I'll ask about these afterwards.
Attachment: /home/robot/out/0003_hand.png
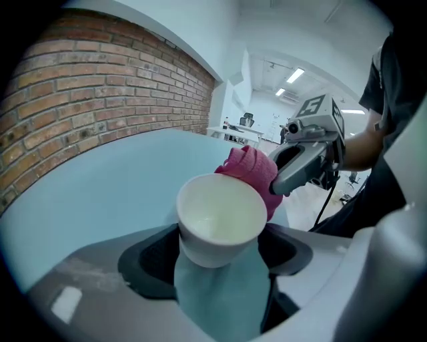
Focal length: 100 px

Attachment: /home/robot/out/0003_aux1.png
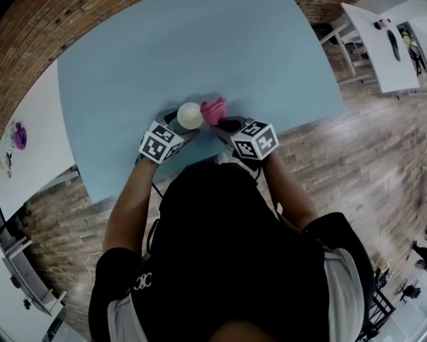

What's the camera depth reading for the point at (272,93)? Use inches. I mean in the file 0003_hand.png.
134.8 in
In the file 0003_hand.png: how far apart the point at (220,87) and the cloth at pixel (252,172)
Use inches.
63.2 in
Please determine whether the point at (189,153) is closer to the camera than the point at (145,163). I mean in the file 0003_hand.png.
nope
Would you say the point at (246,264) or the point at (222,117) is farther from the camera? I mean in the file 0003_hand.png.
the point at (222,117)
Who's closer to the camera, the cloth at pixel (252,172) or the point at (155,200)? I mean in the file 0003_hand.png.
the cloth at pixel (252,172)
